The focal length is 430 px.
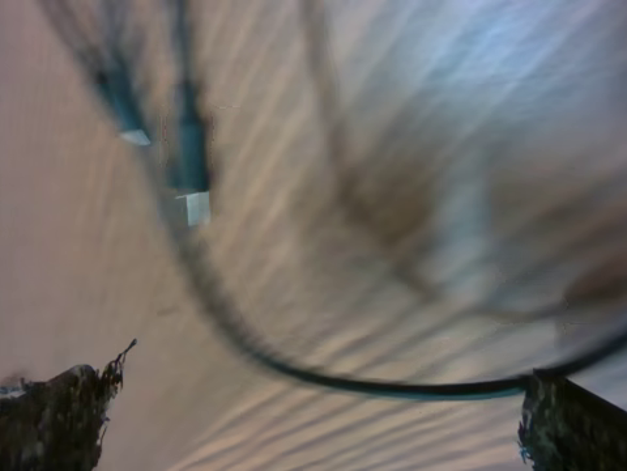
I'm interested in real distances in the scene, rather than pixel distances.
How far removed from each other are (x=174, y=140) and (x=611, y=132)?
131 mm

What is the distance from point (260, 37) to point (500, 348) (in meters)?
0.112

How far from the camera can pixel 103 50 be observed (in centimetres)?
15.3

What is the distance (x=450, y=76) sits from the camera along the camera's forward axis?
0.326 feet

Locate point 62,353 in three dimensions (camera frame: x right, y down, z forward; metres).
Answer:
(-0.164, 0.077, 0.277)

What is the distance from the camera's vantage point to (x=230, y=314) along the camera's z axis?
0.574 feet

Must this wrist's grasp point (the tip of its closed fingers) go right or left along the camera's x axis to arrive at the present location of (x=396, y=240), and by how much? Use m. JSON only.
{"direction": "right", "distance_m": 0.023}

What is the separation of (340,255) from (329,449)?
0.093 metres

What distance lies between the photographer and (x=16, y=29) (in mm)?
173

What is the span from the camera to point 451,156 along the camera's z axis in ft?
0.348

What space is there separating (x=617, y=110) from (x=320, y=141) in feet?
0.234

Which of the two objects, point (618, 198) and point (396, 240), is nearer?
point (618, 198)

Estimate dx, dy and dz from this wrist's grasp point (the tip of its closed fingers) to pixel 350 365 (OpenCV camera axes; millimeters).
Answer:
(12, 12, 57)

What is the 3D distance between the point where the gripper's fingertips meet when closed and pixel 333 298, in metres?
0.051

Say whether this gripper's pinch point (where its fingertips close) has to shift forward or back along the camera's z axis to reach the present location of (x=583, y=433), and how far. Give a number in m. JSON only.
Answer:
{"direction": "back", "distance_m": 0.020}

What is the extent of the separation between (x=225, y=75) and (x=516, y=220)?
9.4cm

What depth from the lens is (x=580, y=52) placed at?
8.5cm

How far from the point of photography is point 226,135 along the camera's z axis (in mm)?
139

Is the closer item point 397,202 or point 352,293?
point 397,202

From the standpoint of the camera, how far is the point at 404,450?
0.155 meters

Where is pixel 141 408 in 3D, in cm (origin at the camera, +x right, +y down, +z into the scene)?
(-10.1, 10.2, 25.1)

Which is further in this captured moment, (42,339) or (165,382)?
(42,339)

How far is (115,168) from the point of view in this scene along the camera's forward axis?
175mm

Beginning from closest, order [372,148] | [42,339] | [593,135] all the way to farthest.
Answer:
[593,135] → [372,148] → [42,339]

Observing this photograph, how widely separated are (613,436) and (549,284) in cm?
4.5

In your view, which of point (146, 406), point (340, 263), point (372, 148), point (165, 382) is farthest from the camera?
point (146, 406)

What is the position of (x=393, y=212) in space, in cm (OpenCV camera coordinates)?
(2.3, -0.6, 12.0)
